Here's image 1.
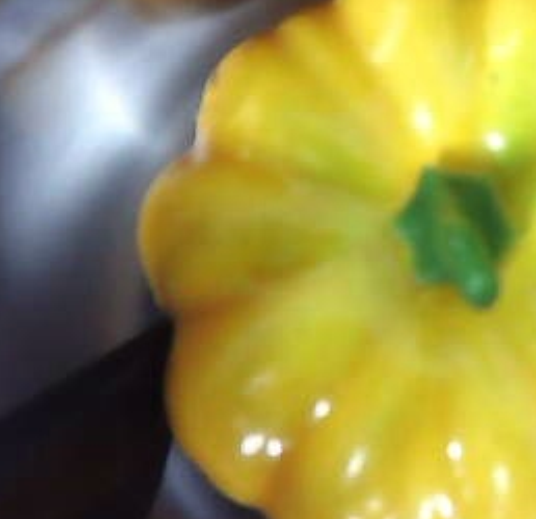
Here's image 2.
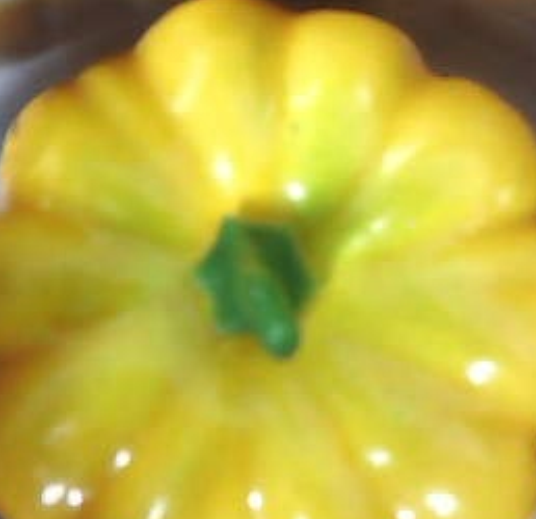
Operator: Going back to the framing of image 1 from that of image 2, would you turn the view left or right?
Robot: left
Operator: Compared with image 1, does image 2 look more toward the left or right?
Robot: right
